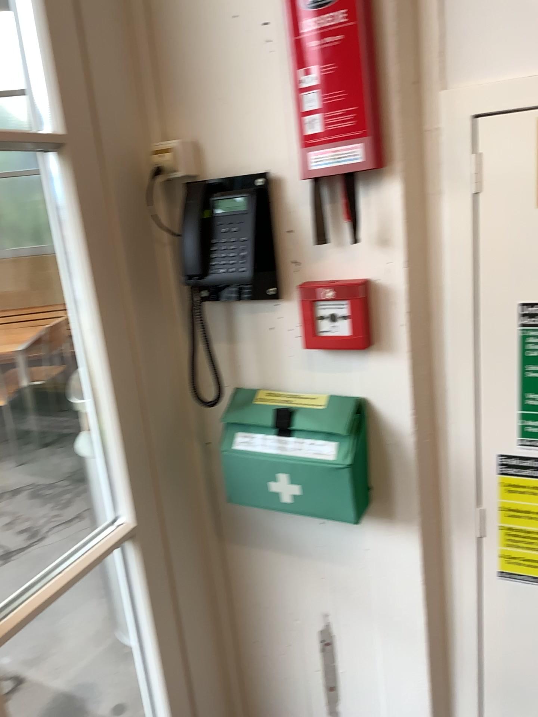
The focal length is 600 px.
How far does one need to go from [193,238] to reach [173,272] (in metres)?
0.12

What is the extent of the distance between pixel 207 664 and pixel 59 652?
29.7 inches

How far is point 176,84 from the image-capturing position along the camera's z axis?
121 centimetres

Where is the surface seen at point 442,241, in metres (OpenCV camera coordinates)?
(0.33, -0.20, 1.11)

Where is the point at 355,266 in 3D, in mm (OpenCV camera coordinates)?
(170, -163, 1152)

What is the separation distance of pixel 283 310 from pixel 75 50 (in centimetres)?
62

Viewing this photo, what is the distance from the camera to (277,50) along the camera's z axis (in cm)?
111

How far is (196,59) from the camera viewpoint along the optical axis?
3.88ft

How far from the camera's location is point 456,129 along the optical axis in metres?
1.04

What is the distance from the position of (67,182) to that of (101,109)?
16 centimetres

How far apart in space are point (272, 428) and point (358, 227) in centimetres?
45

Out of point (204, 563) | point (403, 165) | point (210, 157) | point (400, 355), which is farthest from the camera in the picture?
point (204, 563)

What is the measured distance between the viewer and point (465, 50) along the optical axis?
40.0 inches

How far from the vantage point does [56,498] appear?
5.73 ft

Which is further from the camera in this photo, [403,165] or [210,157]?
[210,157]

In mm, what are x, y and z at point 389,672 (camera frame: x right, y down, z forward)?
(283, 747, 1385)

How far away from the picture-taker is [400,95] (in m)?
1.05

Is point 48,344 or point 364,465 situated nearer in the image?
point 364,465

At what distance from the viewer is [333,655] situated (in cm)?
145

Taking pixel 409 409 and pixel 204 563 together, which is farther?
pixel 204 563

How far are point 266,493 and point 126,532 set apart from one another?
12.2 inches

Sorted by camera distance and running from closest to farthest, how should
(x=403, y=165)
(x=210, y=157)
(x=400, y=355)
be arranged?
(x=403, y=165) → (x=400, y=355) → (x=210, y=157)

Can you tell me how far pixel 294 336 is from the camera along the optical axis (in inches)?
49.1
